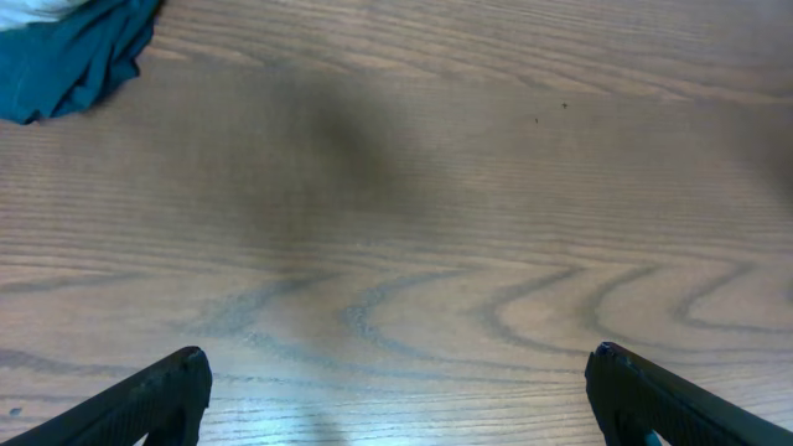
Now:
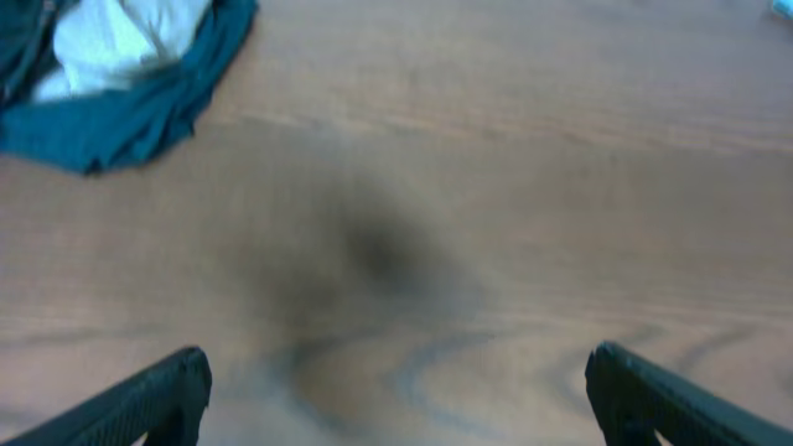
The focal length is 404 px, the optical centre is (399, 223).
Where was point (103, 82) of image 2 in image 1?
[27, 16]
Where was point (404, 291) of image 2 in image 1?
[359, 236]
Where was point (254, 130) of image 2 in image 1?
[204, 68]
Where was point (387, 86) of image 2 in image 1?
[344, 17]
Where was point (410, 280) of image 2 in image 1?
[365, 226]
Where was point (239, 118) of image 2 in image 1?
[187, 54]
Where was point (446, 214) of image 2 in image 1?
[401, 161]
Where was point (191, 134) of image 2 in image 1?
[136, 73]
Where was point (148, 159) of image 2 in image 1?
[92, 106]
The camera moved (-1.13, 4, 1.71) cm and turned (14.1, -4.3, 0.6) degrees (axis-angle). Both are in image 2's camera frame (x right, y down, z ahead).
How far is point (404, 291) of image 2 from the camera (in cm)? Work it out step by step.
In image 1: (359, 236)
Lens distortion: small
With the camera's turn undone = (359, 236) rotated by (-14.1, 4.3, -0.6) degrees = (389, 338)
Disparity in y = 338 - 291 = 47 px
Pixels from centre = 338 - 223 = 115 px
Depth = (focal length * move down - pixels from centre * move ahead) / disparity = (404 * 4 - 115 * 1.71) / 47 = (1616 - 196.65) / 47 = 1419.35 / 47 = 30.2 cm
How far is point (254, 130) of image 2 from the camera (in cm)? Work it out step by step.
In image 1: (204, 68)
Lens distortion: small
With the camera's turn undone = (204, 68) rotated by (-14.1, 4.3, -0.6) degrees = (249, 179)
Disparity in y = 179 - 130 = 49 px
Pixels from centre = 179 - 223 = -44 px
Depth = (focal length * move down - pixels from centre * move ahead) / disparity = (404 * 4 - (-44) * 1.71) / 49 = (1616 - (-75.24)) / 49 = 1691.24 / 49 = 34.5 cm
